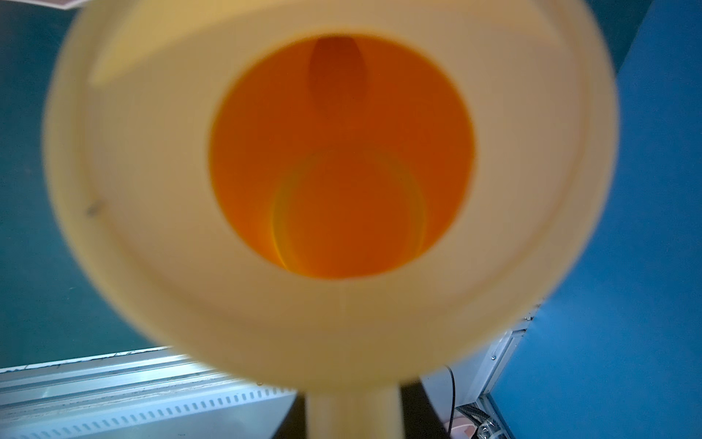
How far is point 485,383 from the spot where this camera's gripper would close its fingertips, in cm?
59.0

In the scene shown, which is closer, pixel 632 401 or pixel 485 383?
pixel 632 401

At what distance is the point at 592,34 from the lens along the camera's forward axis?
218mm

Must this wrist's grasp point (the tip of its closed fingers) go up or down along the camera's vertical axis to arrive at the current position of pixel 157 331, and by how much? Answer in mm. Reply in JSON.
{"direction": "up", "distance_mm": 25}

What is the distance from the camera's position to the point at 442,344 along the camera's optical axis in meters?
0.060

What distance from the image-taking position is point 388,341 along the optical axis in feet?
0.203

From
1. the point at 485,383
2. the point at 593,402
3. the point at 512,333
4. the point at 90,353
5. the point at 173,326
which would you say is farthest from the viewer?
the point at 485,383

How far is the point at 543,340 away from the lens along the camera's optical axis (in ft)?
1.398

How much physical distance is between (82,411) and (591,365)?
2.327 feet

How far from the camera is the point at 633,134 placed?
267 mm

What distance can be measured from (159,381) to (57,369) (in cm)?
10.4

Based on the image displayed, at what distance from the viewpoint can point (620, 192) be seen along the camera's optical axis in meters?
0.292

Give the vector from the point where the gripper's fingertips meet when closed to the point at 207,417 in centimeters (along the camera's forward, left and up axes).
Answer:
(29.5, 22.5, -25.0)

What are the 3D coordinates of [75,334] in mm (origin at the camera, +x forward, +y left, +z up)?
(260, 290, -118)

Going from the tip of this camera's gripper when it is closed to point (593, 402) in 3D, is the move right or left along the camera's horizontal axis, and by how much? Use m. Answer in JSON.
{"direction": "right", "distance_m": 0.360}

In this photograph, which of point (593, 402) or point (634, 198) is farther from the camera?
point (593, 402)

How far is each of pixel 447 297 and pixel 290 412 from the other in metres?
0.047

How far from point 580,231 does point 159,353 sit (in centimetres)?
41.9

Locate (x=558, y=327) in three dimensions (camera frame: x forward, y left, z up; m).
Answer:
(0.398, -0.340, -0.171)

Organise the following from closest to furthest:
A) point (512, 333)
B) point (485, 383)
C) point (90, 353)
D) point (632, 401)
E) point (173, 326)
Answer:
point (173, 326)
point (90, 353)
point (632, 401)
point (512, 333)
point (485, 383)

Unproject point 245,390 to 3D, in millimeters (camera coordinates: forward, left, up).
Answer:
(378, 159, -252)

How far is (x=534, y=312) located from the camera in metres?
0.429

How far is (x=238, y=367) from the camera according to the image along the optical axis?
0.196 feet

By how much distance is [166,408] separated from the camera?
1.181 feet

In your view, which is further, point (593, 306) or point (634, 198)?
point (593, 306)

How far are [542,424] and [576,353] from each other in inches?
6.89

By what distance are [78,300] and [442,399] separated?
58.9 cm
